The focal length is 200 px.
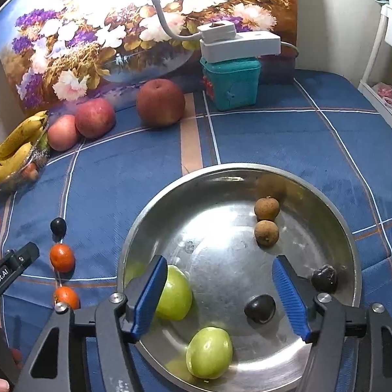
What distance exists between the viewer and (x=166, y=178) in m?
0.246

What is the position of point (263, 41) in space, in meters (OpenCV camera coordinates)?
(0.087, -0.222, 0.208)

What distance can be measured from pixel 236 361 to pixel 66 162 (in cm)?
38.9

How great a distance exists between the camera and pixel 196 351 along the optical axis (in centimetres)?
12.7

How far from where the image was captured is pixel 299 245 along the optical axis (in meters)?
0.186

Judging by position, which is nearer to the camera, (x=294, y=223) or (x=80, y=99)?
(x=294, y=223)

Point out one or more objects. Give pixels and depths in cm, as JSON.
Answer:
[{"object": "steel bowl", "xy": [330, 207], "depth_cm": 16.7}]

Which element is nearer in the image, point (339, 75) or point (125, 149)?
point (125, 149)

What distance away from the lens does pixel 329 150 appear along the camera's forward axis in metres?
0.237

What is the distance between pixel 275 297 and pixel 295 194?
10.9 centimetres

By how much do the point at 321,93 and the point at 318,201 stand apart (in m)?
0.288

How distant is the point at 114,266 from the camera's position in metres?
0.205

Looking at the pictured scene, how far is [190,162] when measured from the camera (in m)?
0.249

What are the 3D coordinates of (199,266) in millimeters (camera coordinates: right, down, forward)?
(3, 72, 195)

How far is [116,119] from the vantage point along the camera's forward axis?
1.125 feet

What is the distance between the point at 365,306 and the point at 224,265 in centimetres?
17.3

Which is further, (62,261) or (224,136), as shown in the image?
(224,136)

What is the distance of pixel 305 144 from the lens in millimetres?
247
